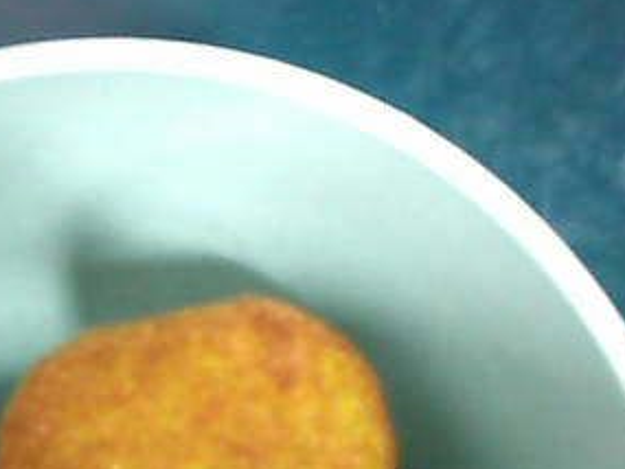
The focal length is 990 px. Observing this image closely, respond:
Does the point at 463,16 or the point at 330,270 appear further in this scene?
the point at 463,16

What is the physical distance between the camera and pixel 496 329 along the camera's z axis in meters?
0.12

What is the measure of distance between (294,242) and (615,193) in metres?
0.07

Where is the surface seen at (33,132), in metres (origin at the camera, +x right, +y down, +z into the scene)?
(-0.032, -0.012, 0.113)

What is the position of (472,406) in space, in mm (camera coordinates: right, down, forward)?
(20, 22, 128)

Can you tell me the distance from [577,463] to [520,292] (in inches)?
0.82

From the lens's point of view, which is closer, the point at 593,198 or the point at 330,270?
the point at 330,270

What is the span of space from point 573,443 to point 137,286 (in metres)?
0.07

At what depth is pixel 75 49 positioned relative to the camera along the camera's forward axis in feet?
0.34

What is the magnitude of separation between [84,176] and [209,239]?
20 mm

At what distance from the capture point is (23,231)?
0.436 ft

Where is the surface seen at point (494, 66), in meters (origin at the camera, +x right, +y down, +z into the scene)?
(0.031, -0.029, 0.176)

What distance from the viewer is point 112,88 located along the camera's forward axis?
10.8 cm

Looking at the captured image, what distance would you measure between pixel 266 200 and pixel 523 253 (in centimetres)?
3.3

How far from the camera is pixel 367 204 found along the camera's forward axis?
0.395 feet

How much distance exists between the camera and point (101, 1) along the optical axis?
0.17 m

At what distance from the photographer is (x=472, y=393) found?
0.13 m

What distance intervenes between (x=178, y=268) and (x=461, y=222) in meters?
0.05

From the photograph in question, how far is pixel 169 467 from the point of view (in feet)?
0.32

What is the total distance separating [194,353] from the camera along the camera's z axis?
0.350ft

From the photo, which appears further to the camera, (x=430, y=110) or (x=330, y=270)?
(x=430, y=110)
